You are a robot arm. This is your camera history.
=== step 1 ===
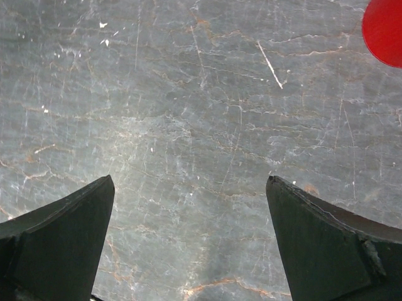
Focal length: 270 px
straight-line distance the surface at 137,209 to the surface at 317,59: 12.0 inches.
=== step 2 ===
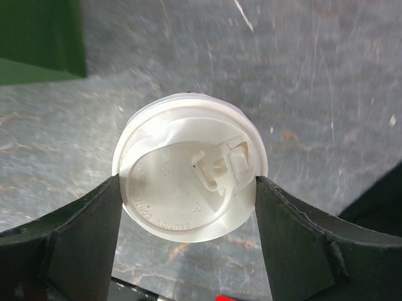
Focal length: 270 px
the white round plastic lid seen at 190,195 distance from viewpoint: 5.9 inches.
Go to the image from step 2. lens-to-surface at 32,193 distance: 14.2 inches.
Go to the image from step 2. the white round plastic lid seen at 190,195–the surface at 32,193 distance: 12.2 inches.
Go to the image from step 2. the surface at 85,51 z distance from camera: 13.1 inches.
